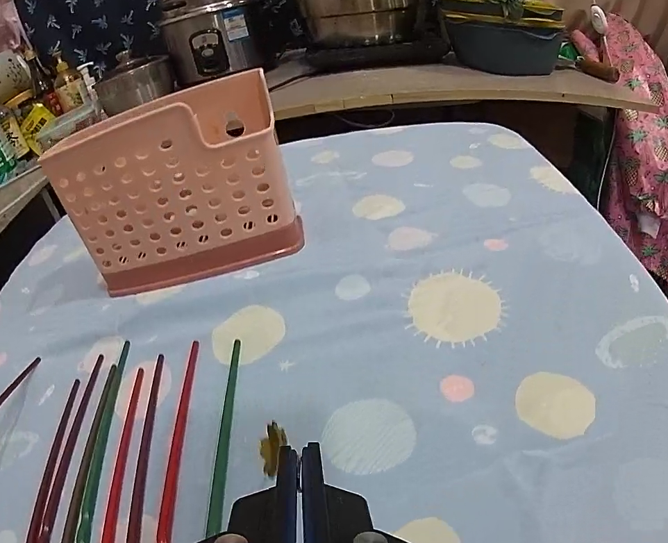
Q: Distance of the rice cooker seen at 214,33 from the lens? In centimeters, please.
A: 80.7 centimeters
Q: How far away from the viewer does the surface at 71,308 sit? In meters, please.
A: 0.364 meters
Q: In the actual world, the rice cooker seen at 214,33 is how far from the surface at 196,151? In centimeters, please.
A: 68.8 centimeters
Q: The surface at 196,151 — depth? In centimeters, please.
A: 29.5 centimeters
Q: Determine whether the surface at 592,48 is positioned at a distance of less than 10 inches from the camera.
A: no
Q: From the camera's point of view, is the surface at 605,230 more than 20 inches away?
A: no
